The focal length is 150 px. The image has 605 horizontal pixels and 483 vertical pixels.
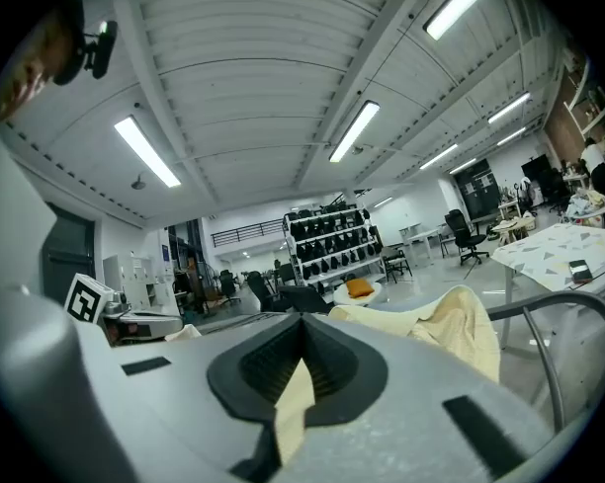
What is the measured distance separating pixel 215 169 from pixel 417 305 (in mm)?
3068

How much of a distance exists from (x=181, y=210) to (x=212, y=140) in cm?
208.6

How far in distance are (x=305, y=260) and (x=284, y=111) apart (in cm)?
244.8

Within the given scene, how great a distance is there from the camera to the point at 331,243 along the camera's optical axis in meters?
3.088

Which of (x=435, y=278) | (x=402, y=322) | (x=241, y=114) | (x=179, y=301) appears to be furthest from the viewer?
(x=179, y=301)

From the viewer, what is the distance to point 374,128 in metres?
2.166

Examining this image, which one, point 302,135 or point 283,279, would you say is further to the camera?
point 283,279

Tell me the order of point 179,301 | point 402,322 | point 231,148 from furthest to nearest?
point 179,301 → point 231,148 → point 402,322

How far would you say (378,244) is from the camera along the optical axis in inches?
133.16

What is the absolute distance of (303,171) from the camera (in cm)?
288.5

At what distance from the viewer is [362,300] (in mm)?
2227

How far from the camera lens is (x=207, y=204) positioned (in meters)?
2.997

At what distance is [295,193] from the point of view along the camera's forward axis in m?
3.596

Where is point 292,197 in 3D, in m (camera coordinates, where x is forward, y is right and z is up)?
(3.670, -0.263, 1.132)

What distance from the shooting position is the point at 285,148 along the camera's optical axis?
2.257 m

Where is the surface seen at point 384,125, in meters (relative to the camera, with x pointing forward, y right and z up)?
(2.109, 1.505, 2.120)

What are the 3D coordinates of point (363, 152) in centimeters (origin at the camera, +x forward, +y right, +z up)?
(286.6, 135.2, 196.9)

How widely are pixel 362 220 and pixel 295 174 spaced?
1.929 m

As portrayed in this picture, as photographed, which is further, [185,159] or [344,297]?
[344,297]

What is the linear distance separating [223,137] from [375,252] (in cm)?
369.5

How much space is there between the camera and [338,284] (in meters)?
3.257

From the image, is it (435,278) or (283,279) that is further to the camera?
(283,279)

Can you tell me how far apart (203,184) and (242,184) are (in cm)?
89.9
